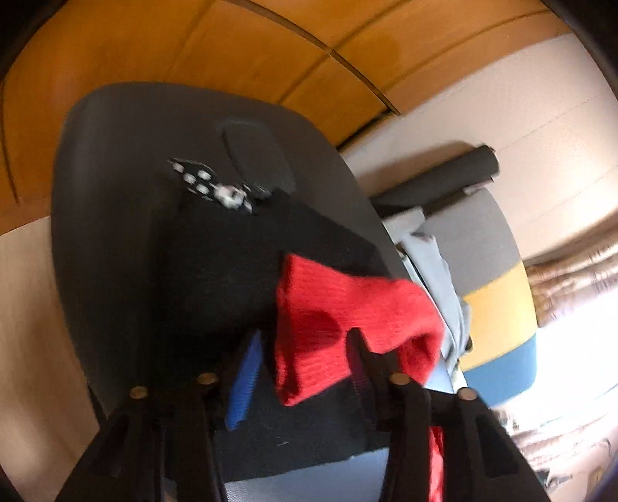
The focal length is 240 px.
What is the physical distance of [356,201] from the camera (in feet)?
1.534

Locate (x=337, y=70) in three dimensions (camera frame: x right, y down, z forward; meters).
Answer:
(0.089, -0.544, 0.480)

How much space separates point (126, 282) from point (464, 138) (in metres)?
1.336

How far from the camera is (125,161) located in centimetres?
17.0

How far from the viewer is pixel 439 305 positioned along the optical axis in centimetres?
70.3

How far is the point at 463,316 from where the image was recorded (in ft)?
2.617

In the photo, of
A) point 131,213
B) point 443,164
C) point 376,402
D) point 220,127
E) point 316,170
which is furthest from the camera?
point 443,164

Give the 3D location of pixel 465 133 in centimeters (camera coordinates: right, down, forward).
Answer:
(79.6, -67.0, 83.3)

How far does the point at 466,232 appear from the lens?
0.807m

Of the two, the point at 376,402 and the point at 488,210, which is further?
the point at 488,210

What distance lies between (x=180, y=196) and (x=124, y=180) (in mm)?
63

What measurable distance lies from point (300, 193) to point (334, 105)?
51.7cm

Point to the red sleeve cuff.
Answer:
(348,321)

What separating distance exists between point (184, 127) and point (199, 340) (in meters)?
0.258

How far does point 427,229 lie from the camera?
2.911 ft

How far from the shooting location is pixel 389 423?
62mm

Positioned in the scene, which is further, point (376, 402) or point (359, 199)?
point (359, 199)

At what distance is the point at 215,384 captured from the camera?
0.241 ft

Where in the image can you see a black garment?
(232, 263)
